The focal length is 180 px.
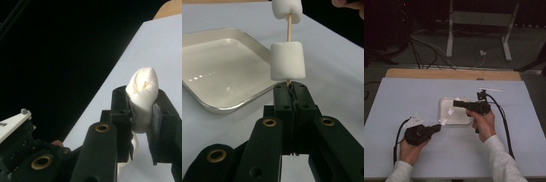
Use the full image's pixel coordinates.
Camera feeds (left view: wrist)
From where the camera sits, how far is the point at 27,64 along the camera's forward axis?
0.962 meters

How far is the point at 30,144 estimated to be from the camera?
0.732 feet

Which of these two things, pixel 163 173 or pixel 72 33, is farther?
pixel 72 33

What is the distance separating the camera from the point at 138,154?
0.271 m

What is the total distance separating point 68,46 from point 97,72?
201mm

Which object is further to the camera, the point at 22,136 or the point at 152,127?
the point at 22,136

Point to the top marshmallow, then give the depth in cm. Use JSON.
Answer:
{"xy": [142, 101], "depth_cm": 8.8}

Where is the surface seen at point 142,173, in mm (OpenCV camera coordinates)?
(76, 121, 246)

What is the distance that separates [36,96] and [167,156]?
0.968 meters

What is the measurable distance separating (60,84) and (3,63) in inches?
11.57

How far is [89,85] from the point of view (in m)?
0.991

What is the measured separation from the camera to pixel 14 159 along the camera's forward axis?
0.207 meters

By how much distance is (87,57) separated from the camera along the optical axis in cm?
95.6

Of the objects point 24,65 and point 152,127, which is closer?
point 152,127

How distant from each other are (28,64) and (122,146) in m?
0.954

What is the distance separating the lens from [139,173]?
9.90 inches

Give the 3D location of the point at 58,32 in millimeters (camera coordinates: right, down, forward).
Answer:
(-161, -298, 930)

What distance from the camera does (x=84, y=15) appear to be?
0.913 m
